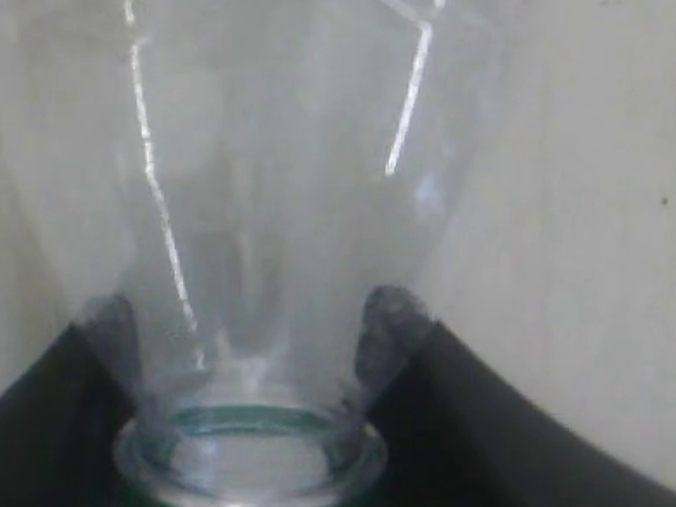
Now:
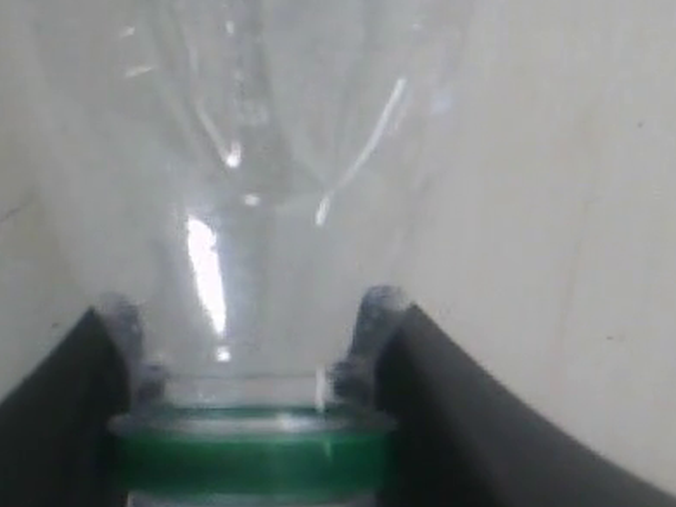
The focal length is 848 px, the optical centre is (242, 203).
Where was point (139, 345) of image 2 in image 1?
moved
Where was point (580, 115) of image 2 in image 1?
out of view
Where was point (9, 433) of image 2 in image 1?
on the gripper
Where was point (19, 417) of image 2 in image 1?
on the gripper
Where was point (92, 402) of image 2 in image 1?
on the gripper
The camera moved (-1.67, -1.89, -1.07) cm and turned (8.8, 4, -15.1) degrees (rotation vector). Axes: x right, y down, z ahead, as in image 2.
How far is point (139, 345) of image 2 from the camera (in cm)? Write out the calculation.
Same point in image 1: it moved, so can't triangulate
Depth by eye ≈ 11.9 cm
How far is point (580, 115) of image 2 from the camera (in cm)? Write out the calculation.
Same point in image 1: out of view, so can't triangulate
Depth by eye ≈ 14.6 cm
